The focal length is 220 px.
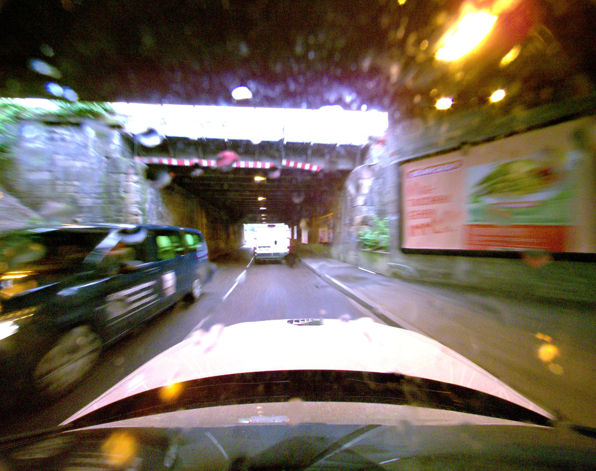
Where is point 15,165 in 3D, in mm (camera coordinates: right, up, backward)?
(-10169, 2407, -7920)

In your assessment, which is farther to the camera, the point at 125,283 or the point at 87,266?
the point at 125,283

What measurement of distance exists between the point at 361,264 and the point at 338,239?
3.33 meters

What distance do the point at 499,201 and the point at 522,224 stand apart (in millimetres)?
677

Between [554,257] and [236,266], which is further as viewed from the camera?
[236,266]

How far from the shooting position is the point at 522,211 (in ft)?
16.1

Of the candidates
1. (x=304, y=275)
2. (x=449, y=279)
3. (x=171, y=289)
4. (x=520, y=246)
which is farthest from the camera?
(x=304, y=275)

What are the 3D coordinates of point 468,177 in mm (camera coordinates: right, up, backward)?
(4200, 1406, -5650)

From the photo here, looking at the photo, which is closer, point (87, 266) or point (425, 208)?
point (87, 266)

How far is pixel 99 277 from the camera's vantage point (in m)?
2.76

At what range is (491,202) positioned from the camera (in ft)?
17.4

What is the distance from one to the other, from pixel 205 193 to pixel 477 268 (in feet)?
49.9

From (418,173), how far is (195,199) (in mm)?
13681

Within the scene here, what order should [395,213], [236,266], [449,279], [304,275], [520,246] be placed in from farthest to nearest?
[236,266]
[304,275]
[395,213]
[449,279]
[520,246]

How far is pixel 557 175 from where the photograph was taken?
4538 millimetres

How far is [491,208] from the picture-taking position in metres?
5.31

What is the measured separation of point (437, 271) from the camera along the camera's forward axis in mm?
6221

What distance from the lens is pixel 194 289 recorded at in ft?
17.6

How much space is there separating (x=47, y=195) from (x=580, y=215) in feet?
49.2

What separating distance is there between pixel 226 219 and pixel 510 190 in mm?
26420

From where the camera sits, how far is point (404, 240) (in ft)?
22.4

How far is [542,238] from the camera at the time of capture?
15.4 ft

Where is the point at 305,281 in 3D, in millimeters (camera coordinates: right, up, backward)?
(107, -1603, -7703)
